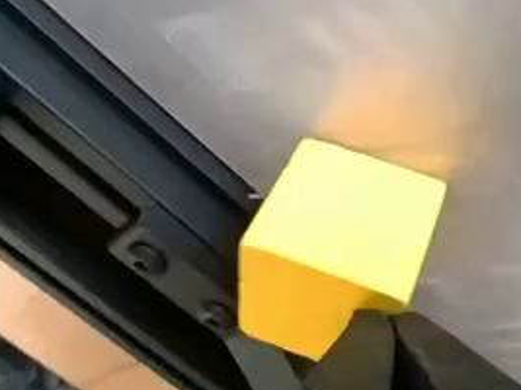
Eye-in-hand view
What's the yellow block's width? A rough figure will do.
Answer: 1 inch
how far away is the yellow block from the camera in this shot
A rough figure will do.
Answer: 4 inches
